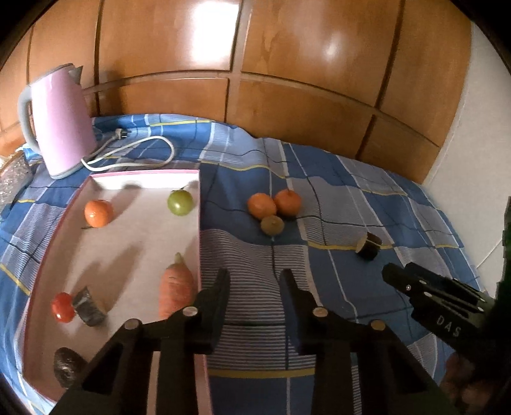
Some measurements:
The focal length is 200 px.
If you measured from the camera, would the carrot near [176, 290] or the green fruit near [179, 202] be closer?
the carrot

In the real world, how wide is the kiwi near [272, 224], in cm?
2.8 centimeters

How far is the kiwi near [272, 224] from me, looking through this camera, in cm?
23.7 centimeters

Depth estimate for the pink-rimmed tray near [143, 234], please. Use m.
0.207 meters

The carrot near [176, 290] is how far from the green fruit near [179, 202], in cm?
11.4 centimeters

